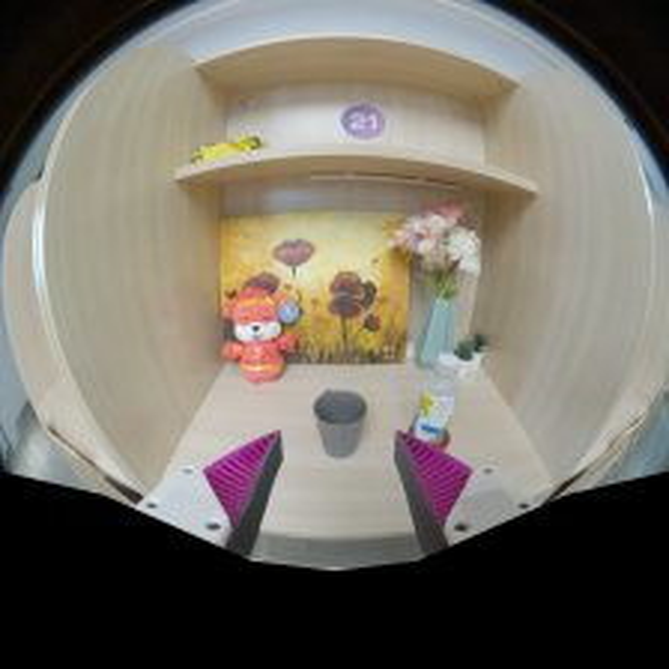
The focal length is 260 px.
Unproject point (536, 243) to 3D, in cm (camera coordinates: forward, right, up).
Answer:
(40.3, 42.6, 19.2)

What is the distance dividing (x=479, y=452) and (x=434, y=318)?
332 mm

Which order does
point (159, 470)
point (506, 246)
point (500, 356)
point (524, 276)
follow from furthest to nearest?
point (500, 356), point (506, 246), point (524, 276), point (159, 470)

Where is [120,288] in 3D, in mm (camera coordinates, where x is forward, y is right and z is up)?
(290, -327, 69)

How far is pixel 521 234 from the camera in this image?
0.452 metres

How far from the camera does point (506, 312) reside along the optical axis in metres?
0.554

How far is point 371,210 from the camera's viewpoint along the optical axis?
63.2 cm

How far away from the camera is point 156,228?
360 mm

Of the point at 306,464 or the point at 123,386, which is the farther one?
the point at 306,464

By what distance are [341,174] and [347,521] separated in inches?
28.37

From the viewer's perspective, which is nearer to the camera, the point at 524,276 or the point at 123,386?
the point at 123,386

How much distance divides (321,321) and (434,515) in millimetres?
611

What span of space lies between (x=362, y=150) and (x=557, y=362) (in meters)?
0.525

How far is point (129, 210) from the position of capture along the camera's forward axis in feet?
0.900

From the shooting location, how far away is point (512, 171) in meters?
0.421

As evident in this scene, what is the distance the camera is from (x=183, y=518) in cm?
5.9

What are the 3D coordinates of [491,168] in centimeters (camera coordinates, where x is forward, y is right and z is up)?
(34.5, 29.2, 30.9)

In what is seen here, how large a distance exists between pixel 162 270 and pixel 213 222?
247mm

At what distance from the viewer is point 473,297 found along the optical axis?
731 mm

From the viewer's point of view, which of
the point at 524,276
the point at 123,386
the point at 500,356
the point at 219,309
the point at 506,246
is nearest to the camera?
the point at 123,386

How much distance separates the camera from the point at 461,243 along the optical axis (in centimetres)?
50.0

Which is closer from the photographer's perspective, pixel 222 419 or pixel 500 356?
pixel 222 419

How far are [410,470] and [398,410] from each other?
459 millimetres
